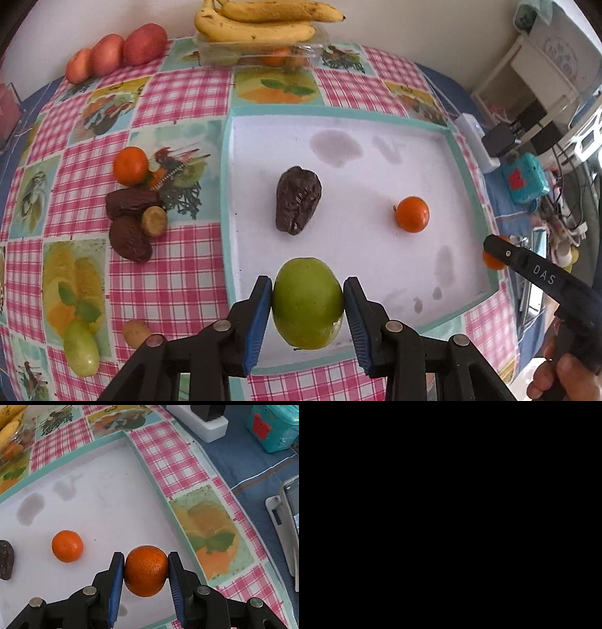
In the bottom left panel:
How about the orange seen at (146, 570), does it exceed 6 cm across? no
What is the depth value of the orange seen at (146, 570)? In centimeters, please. 9.8
